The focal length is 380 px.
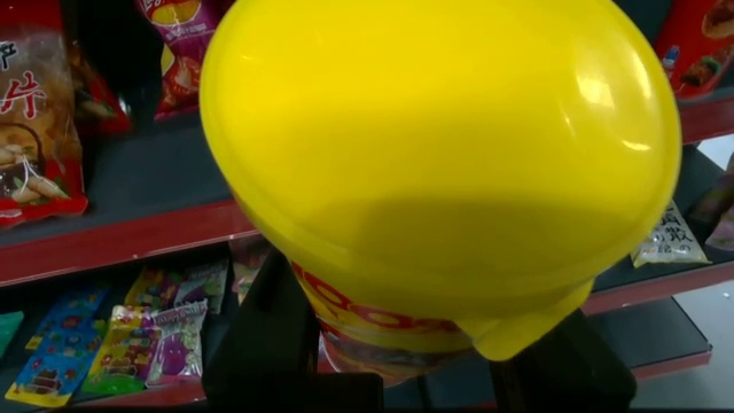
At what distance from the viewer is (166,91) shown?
0.455 meters

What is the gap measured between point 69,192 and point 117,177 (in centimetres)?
4.6

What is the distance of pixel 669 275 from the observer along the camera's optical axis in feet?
2.247

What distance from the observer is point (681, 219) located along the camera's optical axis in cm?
73.5

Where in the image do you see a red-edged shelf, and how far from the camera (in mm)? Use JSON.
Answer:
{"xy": [115, 243], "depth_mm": 353}

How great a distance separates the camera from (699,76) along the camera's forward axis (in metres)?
0.364

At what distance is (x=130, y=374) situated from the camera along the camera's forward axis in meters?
0.669

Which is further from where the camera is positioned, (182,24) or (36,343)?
(36,343)

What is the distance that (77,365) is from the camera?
2.269 feet

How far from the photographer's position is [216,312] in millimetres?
718

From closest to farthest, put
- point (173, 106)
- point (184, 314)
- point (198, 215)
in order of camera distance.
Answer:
point (198, 215)
point (173, 106)
point (184, 314)

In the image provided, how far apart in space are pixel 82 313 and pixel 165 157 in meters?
0.560

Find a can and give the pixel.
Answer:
[442,149]

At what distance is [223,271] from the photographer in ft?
2.581

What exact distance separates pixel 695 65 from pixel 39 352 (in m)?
1.093

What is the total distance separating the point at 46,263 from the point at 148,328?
1.319ft

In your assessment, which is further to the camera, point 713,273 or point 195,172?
point 713,273

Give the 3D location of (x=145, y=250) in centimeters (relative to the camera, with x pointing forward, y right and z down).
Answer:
(35.5, -21.3, 3.7)

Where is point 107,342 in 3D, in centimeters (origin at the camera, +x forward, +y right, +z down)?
(70.7, -49.8, 24.9)
